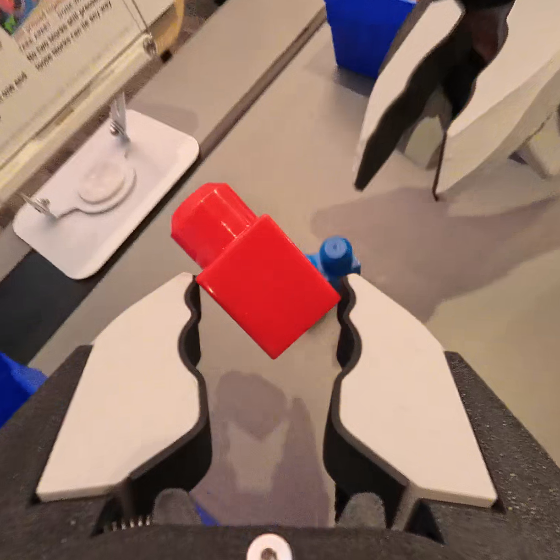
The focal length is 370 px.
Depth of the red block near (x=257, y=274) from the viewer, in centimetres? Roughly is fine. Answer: 12 cm.
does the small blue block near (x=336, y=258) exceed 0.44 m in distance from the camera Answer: No.
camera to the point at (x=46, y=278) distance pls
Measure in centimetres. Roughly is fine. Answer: 43 cm.
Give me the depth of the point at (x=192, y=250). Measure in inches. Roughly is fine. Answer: 5 in.
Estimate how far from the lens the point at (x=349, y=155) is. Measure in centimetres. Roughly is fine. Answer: 42 cm.
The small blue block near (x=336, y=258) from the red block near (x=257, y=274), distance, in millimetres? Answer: 192 mm.
